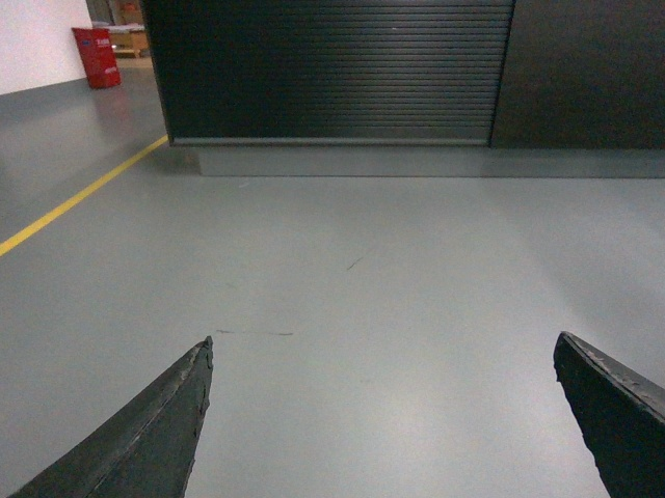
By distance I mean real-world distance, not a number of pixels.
The point at (353, 86) and the point at (395, 462) are 4.4 ft apart.
The camera sees the point at (388, 100) at a depth of 5.3 ft.
Of the point at (491, 135) and the point at (395, 462), the one in front from the camera's view is the point at (395, 462).
From the lens, the point at (159, 81) is about 5.2 ft away.
The actual distance between the point at (388, 100) and the point at (491, 135) is close to 1.4 ft.
